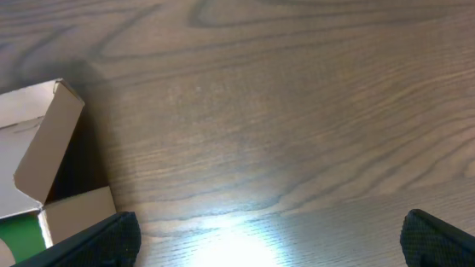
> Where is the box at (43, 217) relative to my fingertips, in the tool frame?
20.4 centimetres left; 10.2 centimetres down; 11.9 centimetres forward.
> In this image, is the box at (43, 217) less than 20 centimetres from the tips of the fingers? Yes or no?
No.
